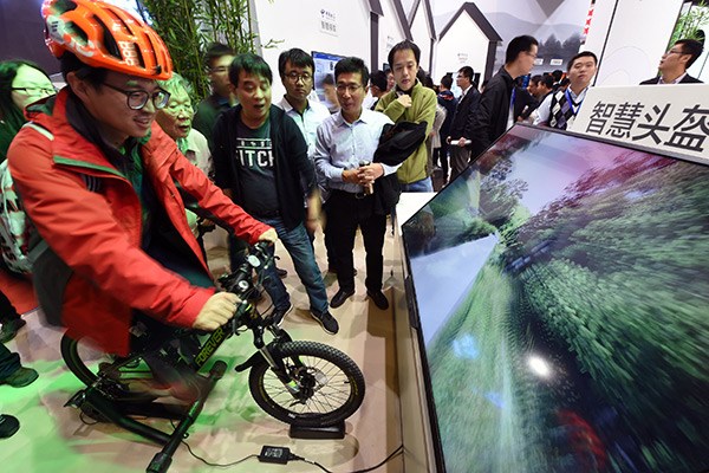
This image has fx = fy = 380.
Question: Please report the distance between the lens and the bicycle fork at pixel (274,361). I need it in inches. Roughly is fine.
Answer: Roughly 66 in

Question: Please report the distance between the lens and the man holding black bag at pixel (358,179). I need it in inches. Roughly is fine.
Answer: Roughly 87 in

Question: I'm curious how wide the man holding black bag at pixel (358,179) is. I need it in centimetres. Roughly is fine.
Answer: Roughly 45 cm

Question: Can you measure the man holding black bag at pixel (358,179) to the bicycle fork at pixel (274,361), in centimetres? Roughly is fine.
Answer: Roughly 110 cm

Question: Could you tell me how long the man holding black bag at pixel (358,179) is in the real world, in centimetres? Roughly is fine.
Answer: Roughly 154 cm

